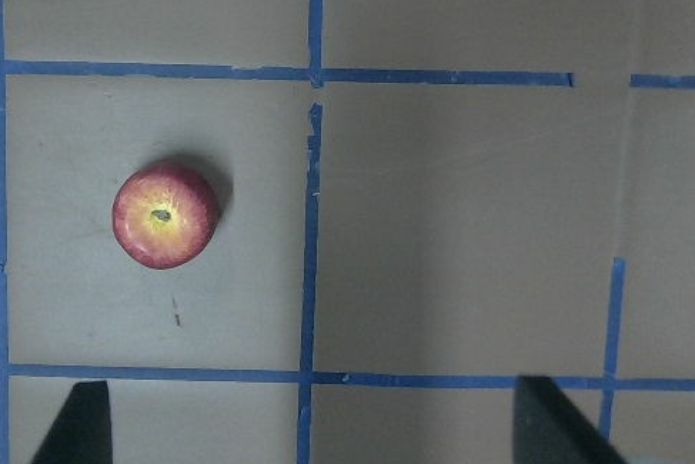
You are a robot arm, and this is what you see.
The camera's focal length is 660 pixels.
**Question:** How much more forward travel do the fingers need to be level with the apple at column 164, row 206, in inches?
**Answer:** 11.4 in

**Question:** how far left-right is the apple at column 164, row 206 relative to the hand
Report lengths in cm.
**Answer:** 7.7 cm to the left

